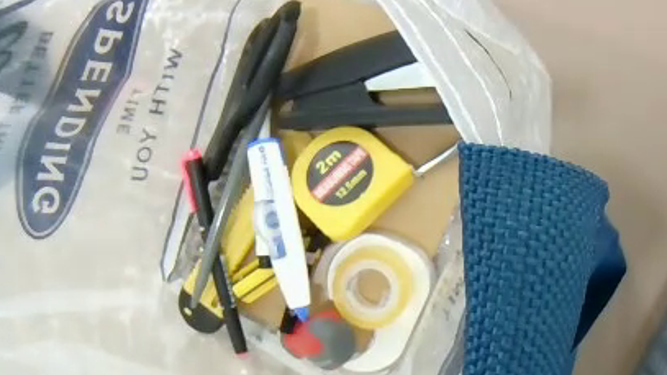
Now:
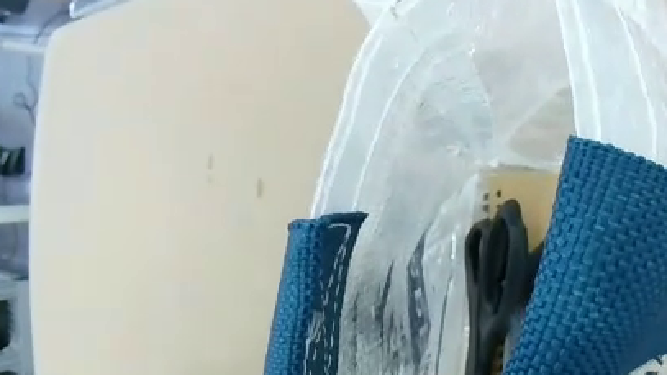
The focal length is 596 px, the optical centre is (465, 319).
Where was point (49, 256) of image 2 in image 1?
out of view
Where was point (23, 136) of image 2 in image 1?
out of view
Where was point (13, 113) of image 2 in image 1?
out of view
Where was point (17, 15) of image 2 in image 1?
out of view
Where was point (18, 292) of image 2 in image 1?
out of view
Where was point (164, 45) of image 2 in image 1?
out of view
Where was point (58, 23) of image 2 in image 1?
out of view
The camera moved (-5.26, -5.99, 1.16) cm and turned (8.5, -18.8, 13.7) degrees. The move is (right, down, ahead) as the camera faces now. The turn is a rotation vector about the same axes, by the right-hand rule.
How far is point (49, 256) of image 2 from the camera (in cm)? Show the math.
In image 1: out of view, so can't triangulate
Depth ≈ 54.6 cm
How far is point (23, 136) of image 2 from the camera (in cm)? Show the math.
In image 1: out of view, so can't triangulate
Depth ≈ 189.0 cm
